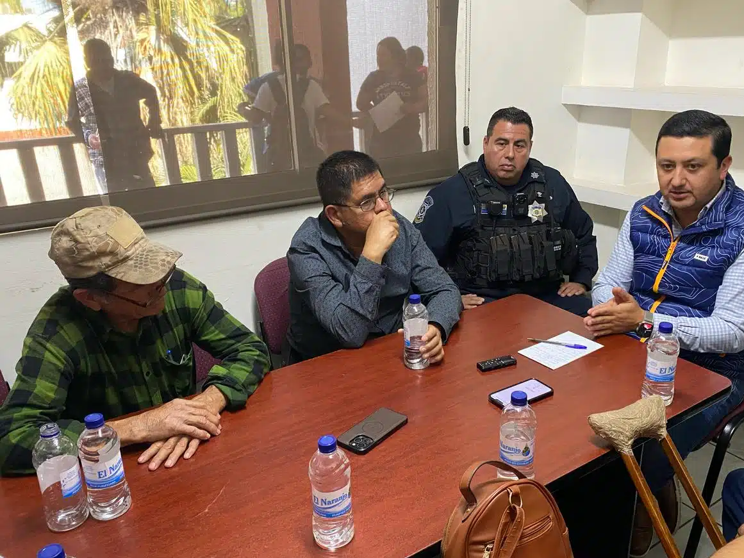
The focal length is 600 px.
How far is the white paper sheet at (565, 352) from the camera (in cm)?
181.3
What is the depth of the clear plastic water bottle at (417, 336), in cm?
176.9
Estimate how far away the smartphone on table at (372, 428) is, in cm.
142.1
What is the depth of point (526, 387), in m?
1.579
